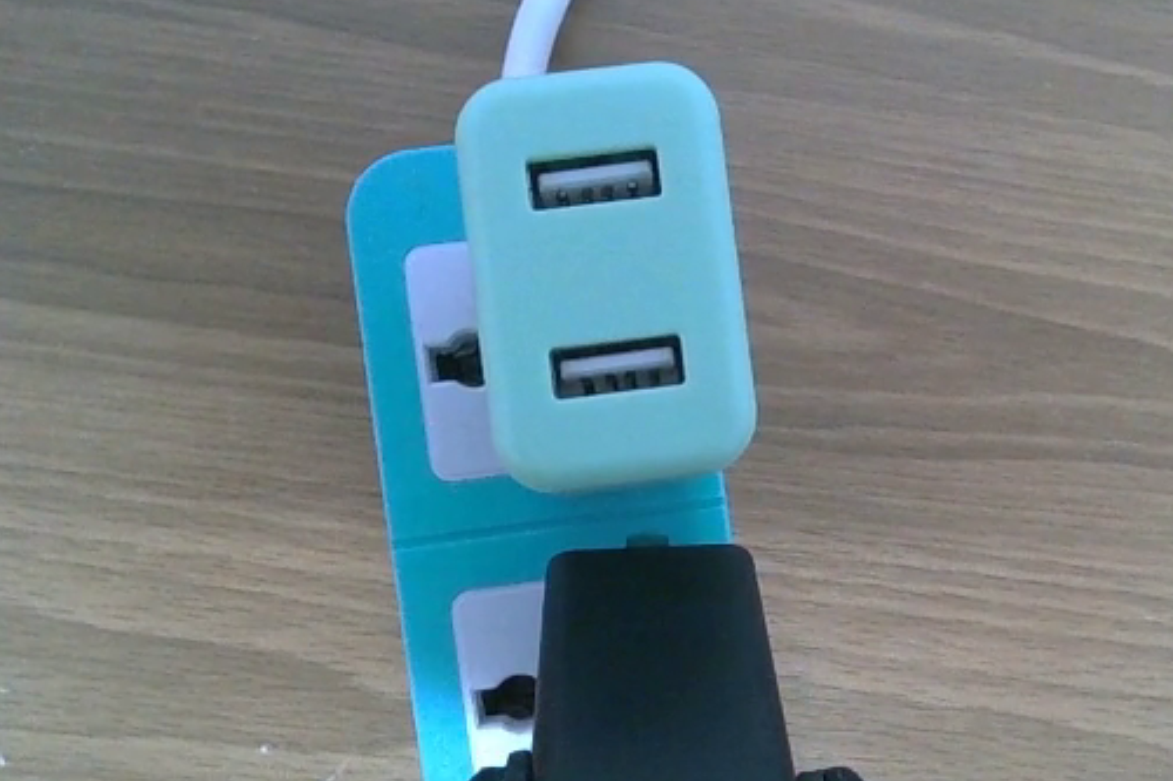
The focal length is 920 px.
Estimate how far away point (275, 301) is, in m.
0.15
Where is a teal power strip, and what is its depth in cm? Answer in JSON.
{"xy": [468, 535], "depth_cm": 12.2}
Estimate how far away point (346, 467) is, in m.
0.15
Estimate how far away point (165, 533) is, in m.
0.15
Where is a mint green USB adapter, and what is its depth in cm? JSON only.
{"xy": [594, 170], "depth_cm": 8.1}
